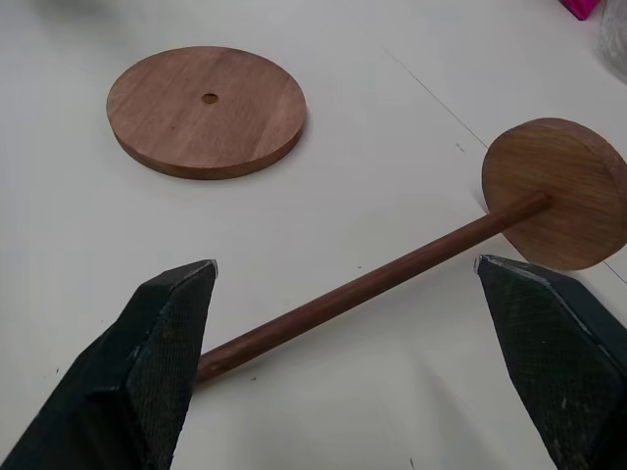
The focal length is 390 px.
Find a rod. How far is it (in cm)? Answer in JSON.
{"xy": [310, 315], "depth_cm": 17.3}
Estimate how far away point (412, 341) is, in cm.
19.4
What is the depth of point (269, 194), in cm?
25.1
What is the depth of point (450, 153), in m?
0.302
